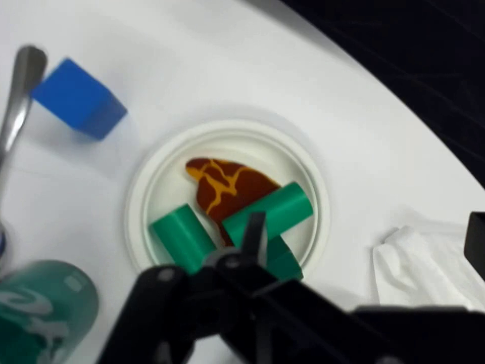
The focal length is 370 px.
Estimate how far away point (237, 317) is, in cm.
11.4
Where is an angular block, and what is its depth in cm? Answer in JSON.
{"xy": [76, 97], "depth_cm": 20.3}
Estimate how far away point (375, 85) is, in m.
0.331
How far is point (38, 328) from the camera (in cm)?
16.7
